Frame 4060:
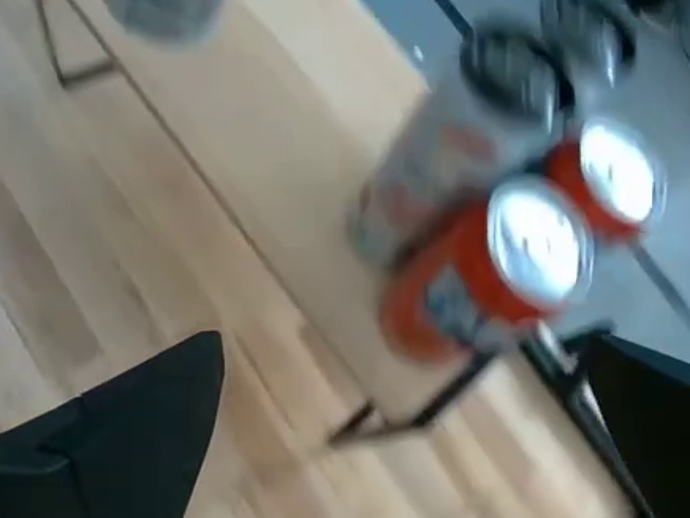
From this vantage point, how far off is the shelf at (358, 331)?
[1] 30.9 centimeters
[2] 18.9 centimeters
[1]
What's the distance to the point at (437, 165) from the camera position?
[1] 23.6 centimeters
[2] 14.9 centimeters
[1]
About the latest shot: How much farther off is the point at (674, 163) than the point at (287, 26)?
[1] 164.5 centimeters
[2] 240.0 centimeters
[1]
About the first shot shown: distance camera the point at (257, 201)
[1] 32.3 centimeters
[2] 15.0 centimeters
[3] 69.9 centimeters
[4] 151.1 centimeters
[1]
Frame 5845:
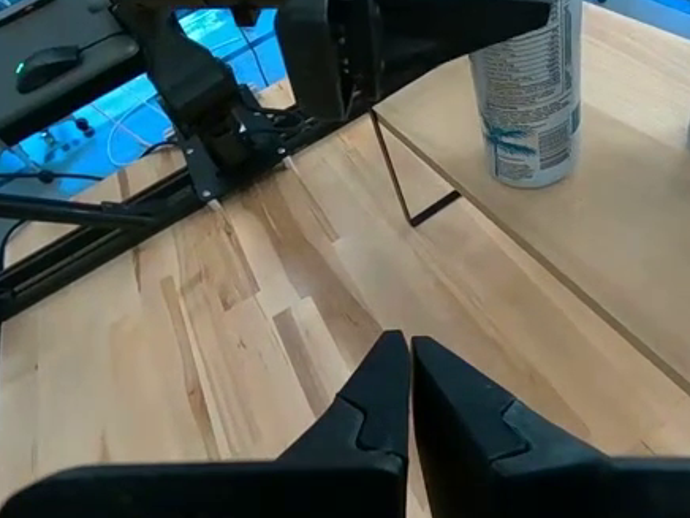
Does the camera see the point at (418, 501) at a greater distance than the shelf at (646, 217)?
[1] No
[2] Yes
[2]
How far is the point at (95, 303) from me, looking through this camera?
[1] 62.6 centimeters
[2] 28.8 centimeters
[1]
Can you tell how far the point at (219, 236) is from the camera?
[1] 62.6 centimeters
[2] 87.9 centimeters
[1]
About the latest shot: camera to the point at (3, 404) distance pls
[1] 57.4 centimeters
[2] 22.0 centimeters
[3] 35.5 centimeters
[1]
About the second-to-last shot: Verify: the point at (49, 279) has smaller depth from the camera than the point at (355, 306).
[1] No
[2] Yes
[1]
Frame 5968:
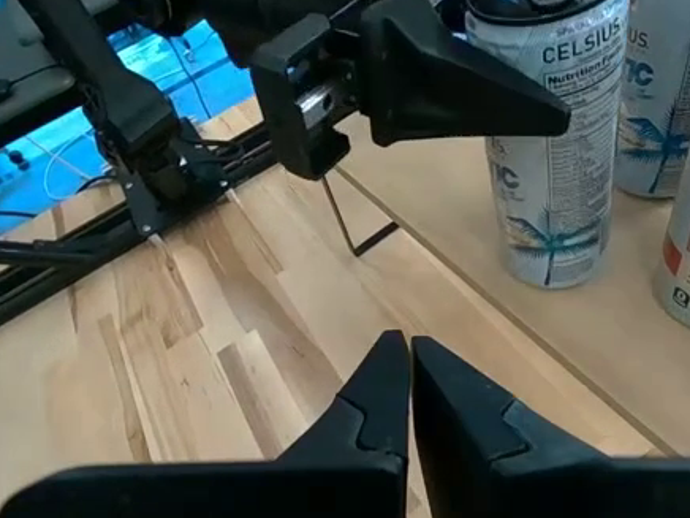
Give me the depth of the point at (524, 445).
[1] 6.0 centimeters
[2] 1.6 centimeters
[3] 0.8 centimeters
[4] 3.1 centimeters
[1]
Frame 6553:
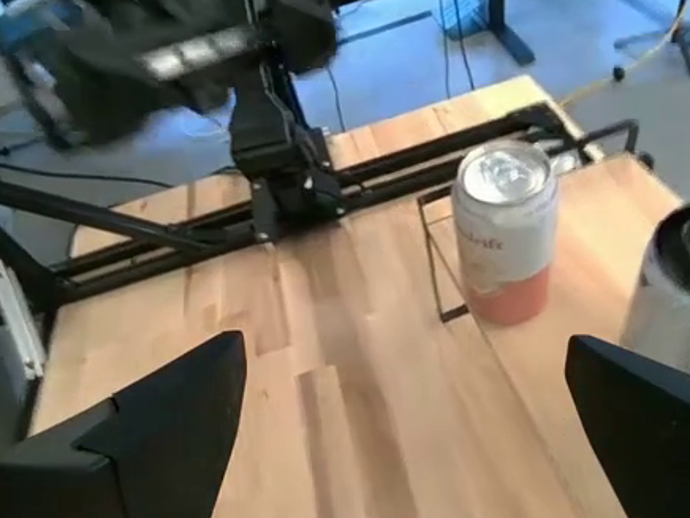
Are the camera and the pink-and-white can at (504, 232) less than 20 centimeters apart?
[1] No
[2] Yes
[1]
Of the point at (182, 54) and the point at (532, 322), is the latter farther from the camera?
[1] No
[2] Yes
[2]
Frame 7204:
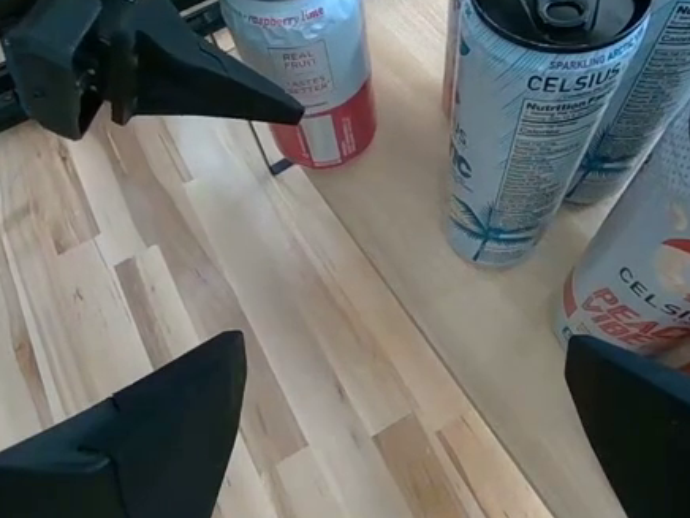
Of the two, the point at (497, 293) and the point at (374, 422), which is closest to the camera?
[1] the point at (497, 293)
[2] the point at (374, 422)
[1]
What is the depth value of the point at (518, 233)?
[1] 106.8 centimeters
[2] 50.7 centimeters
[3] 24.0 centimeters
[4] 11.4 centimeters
[3]
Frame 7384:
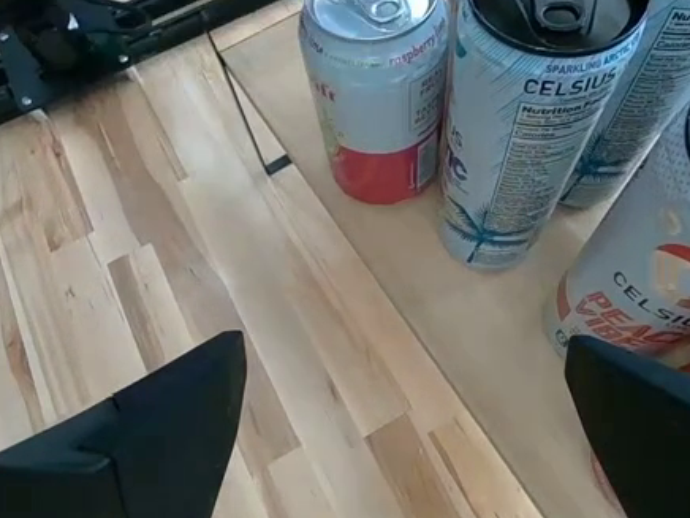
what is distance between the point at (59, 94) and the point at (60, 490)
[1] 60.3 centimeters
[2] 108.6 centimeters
[1]
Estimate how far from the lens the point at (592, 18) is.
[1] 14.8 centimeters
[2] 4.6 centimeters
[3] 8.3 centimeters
[1]
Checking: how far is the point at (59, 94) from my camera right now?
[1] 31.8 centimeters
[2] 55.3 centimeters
[2]
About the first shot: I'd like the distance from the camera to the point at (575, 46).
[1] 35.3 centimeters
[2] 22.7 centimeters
[2]
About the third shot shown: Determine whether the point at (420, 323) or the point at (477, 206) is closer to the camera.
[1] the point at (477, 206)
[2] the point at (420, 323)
[1]
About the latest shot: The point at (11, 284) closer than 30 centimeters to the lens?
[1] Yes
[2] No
[2]
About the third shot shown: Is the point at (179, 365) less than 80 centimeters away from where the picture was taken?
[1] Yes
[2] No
[1]
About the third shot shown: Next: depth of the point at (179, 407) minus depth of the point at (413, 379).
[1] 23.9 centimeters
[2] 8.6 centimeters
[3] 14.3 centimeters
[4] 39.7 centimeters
[4]
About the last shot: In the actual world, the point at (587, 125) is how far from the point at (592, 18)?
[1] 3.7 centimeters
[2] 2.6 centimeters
[1]
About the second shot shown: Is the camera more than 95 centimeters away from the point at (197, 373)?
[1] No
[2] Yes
[1]
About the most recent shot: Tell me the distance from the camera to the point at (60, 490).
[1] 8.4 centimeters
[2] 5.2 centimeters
[2]
